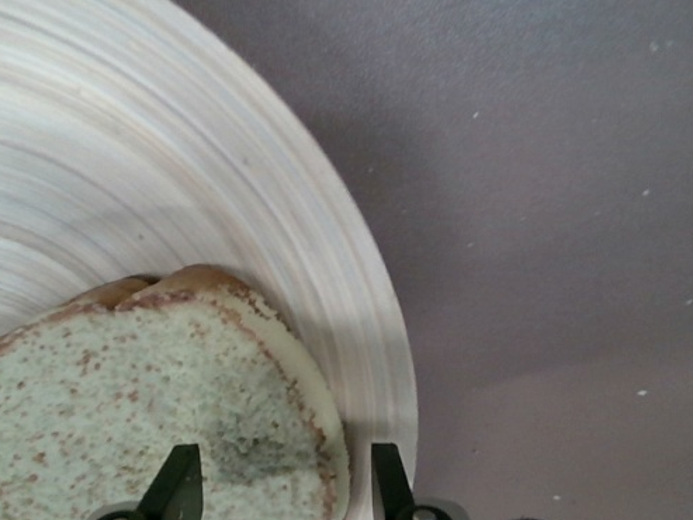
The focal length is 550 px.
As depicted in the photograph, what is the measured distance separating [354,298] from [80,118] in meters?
0.088

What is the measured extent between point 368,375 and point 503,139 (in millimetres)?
89

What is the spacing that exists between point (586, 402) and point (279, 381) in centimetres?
13.1

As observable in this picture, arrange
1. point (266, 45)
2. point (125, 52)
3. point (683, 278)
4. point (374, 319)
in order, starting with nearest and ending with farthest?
1. point (125, 52)
2. point (374, 319)
3. point (266, 45)
4. point (683, 278)

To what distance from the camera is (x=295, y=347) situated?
5.96 inches

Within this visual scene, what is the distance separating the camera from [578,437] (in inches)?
8.61

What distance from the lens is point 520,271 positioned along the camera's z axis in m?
0.196

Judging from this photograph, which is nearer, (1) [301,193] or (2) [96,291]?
(1) [301,193]

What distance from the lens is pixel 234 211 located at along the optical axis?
0.475ft

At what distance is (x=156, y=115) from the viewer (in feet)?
0.447

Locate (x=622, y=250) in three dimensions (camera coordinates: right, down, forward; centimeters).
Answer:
(9.7, -0.3, 19.6)

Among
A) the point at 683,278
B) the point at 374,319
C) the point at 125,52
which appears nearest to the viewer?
the point at 125,52

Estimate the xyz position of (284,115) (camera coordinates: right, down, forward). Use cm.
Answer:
(-1.5, -3.4, 12.8)

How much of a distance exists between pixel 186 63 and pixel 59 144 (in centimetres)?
5.0

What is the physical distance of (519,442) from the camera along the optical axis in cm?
21.8

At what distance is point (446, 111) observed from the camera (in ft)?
0.584

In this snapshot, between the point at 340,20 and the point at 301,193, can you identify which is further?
the point at 340,20

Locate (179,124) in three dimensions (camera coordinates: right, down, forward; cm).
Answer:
(-4.2, -3.4, 13.6)

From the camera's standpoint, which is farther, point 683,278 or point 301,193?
point 683,278

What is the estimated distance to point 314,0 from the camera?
16.6 cm

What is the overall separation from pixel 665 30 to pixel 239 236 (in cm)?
14.7

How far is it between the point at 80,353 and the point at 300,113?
9.9 cm

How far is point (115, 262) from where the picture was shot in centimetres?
16.5
